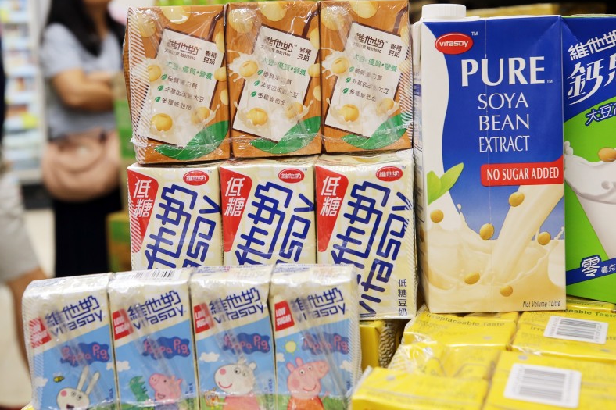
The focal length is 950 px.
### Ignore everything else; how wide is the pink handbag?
0.27 meters

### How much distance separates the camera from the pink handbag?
3.12 meters

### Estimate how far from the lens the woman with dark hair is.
3.11 meters

